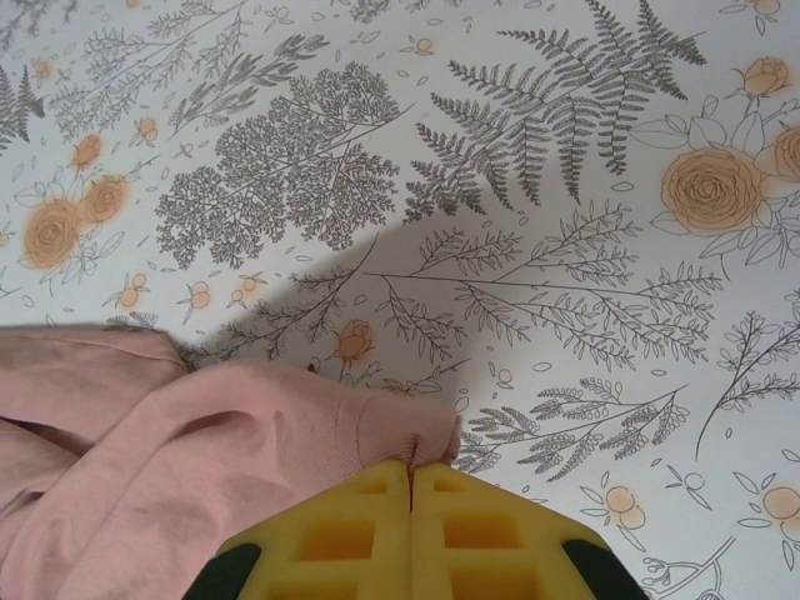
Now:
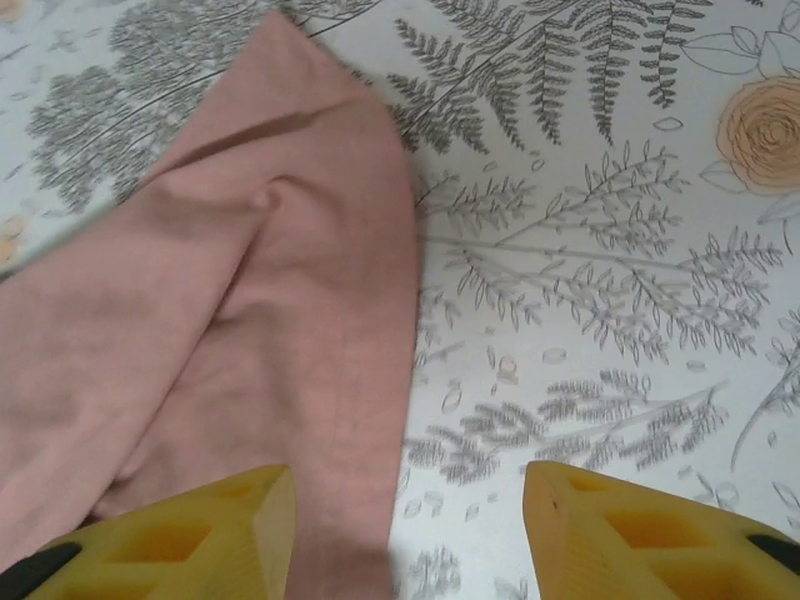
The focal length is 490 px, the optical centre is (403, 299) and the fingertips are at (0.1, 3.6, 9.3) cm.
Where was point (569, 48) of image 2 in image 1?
[543, 136]
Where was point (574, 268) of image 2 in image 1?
[555, 297]
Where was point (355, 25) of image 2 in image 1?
[387, 128]
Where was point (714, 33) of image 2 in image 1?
[652, 120]
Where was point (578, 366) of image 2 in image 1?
[562, 375]
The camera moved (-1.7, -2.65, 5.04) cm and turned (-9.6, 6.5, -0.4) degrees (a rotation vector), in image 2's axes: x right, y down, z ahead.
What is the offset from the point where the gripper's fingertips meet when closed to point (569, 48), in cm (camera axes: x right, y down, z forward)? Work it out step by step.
In image 1: (543, 136)
Lens distortion: small
Without the rotation = (543, 136) rotated by (9.6, -6.5, 0.4) degrees = (494, 45)
Disparity in x = 494 - 569 = -75 px
Pixels from centre = 494 - 403 = 91 px
Depth = (focal length * move right - pixels from centre * move ahead) / disparity = (490 * (-1.7) - 91 * 5.04) / (-75) = (-833 - 458.64) / (-75) = -1291.64 / (-75) = 17.2 cm
Right of the camera = (x - centre x) * depth / focal length = (569 - 403) * 17.2 / 490 = 5.8 cm
Down from the camera = (y - centre y) * depth / focal length = (48 - 299) * 17.2 / 490 = -8.8 cm
From the fingertips = (right, down, depth) - fingertips = (5.8, -8.8, 17.2) - (0.1, 3.6, 9.3) = (5.7, -12.4, 7.9) cm
Between the fingers? no
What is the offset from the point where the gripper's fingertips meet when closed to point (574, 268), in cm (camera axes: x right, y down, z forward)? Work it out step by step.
In image 1: (555, 297)
Lens distortion: small
Without the rotation = (555, 297) rotated by (9.6, -6.5, 0.4) degrees = (498, 216)
Disparity in x = 498 - 574 = -76 px
Pixels from centre = 498 - 403 = 95 px
Depth = (focal length * move right - pixels from centre * move ahead) / disparity = (490 * (-1.7) - 95 * 5.04) / (-76) = (-833 - 478.8) / (-76) = -1311.8 / (-76) = 17.3 cm
Right of the camera = (x - centre x) * depth / focal length = (574 - 403) * 17.3 / 490 = 6.0 cm
Down from the camera = (y - centre y) * depth / focal length = (268 - 299) * 17.3 / 490 = -1.1 cm
From the fingertips = (right, down, depth) - fingertips = (6.0, -1.1, 17.3) - (0.1, 3.6, 9.3) = (5.9, -4.7, 8.0) cm
Between the fingers? no
